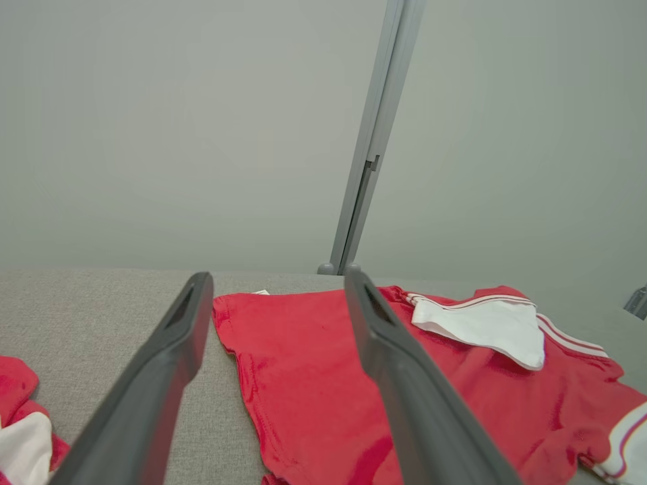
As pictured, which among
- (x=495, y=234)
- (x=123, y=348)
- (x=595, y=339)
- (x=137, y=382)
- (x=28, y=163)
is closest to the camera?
(x=137, y=382)

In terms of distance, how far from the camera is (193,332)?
0.079m

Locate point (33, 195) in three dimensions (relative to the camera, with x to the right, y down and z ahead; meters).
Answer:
(-0.553, -0.089, 0.569)

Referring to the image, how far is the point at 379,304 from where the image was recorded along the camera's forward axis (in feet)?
0.299

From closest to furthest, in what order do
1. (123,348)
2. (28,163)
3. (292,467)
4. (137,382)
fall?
(137,382)
(292,467)
(123,348)
(28,163)

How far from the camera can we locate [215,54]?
55.0 cm

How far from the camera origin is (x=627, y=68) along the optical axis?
0.751m

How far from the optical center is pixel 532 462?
0.839ft

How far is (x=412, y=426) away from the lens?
0.209 feet

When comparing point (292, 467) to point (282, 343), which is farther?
point (282, 343)

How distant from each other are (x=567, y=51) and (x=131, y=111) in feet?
2.854

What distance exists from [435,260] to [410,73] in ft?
1.494

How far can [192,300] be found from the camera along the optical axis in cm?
8.7

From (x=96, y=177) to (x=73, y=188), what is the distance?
5.0 cm

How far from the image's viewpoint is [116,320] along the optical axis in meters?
0.321

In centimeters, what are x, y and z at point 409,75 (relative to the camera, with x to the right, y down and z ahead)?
(16.8, -32.8, 66.7)

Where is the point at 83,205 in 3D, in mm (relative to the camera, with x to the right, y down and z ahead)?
(-470, -73, 603)

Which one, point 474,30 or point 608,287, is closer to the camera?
point 474,30

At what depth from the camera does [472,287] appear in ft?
1.871

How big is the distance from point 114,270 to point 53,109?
337 mm

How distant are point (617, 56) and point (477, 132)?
1.103 feet

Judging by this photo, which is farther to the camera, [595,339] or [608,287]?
[608,287]

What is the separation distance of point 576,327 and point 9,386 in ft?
2.117
